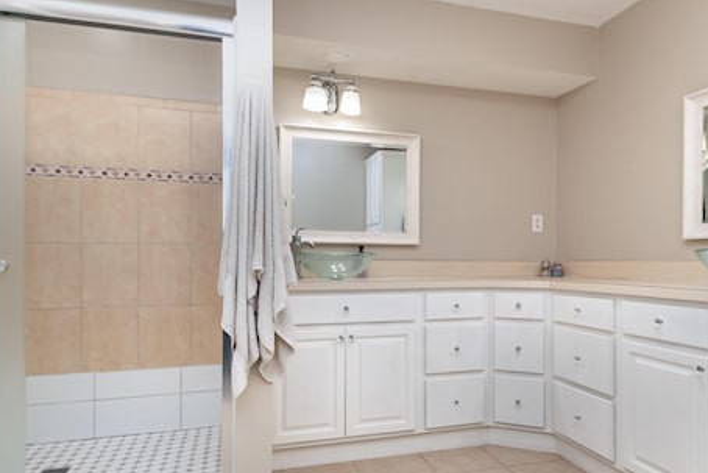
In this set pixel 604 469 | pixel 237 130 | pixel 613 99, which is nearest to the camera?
pixel 237 130

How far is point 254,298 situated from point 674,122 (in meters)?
2.09

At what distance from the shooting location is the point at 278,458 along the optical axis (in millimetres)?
2343

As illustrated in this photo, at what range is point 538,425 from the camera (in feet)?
7.67

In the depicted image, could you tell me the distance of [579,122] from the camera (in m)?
2.84

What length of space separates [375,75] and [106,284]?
1878 mm

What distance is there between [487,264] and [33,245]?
2.50 meters

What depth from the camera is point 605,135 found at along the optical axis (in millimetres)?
2609

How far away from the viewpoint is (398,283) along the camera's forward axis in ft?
7.80

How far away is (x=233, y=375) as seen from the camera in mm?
1695

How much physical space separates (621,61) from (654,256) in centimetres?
111

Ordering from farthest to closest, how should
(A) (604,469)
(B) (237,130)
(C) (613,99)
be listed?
1. (C) (613,99)
2. (A) (604,469)
3. (B) (237,130)

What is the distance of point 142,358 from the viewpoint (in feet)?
9.07

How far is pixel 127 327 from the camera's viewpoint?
9.06 ft

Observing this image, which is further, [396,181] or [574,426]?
[396,181]

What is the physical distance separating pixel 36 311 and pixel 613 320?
282cm

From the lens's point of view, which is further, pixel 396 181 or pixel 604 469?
pixel 396 181

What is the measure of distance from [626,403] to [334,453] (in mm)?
1376

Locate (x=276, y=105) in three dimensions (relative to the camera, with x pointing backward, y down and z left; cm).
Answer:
(-273, -72, 41)

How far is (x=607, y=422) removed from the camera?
194cm

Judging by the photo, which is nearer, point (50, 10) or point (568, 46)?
point (50, 10)

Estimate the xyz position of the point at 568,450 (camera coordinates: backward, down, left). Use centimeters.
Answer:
(-226, 107, -107)

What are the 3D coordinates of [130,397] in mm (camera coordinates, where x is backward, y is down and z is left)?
(-2741, 871, 1189)
